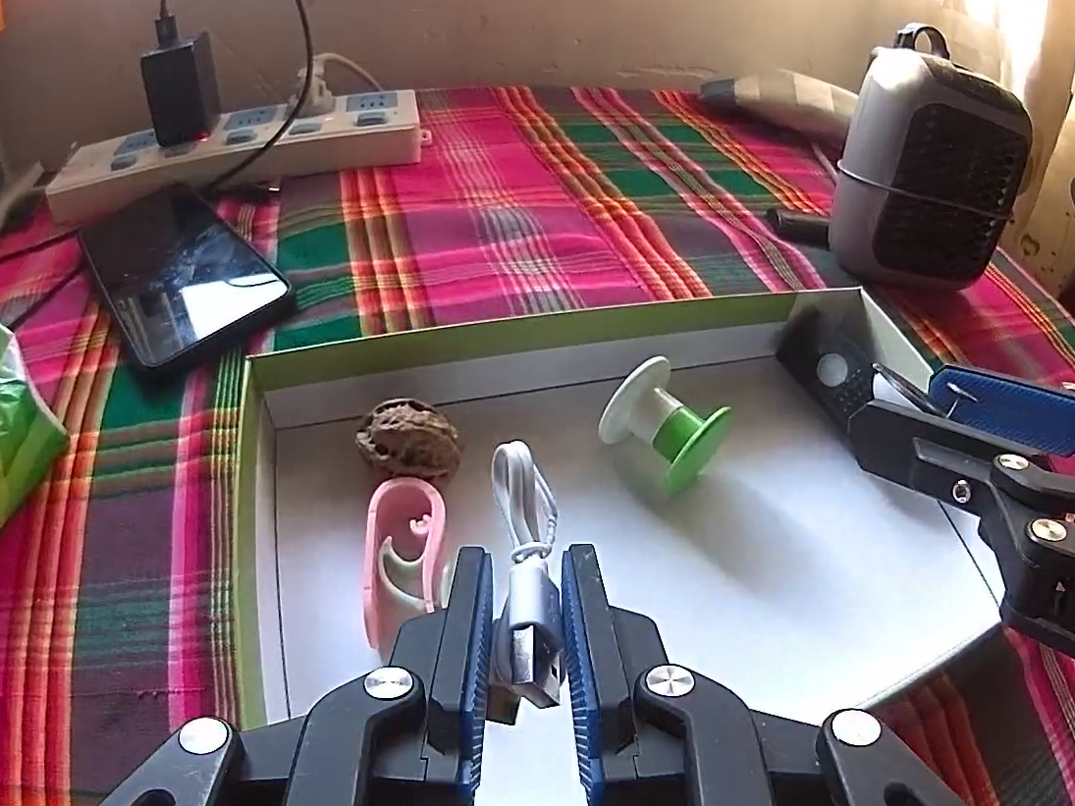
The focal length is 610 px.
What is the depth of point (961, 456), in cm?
11.1
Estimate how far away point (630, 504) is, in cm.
19.0
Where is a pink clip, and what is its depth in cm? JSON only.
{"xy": [403, 559], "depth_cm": 16.1}
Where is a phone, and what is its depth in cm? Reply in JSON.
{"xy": [187, 279], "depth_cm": 24.3}
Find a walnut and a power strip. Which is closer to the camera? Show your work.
Walnut: at (409, 438), depth ≈ 17.0 cm
Power strip: at (231, 146), depth ≈ 30.9 cm
Comparison: 17.0 < 30.9
Closer: walnut
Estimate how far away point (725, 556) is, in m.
0.180
